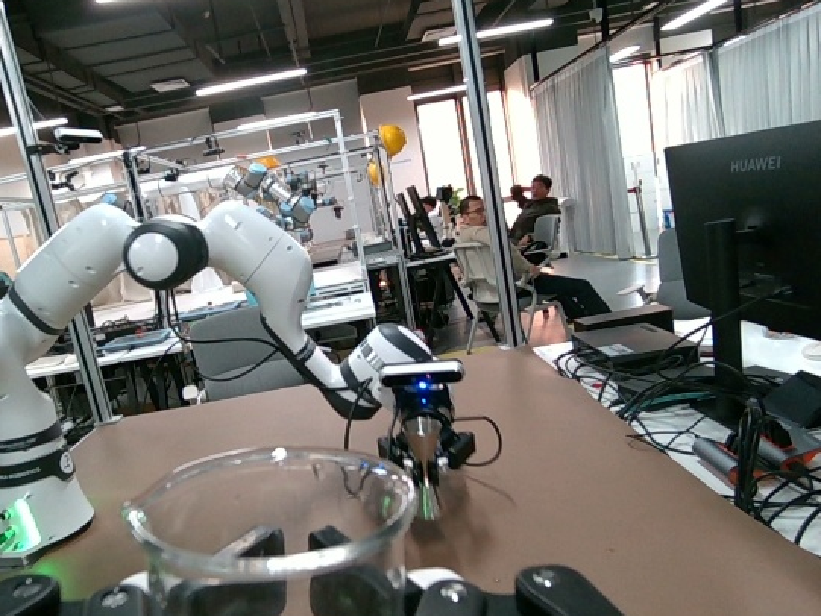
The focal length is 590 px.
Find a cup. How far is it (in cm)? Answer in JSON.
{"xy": [272, 546], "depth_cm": 14.0}
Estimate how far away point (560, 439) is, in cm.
99.2
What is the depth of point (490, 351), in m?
1.582
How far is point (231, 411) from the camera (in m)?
1.530
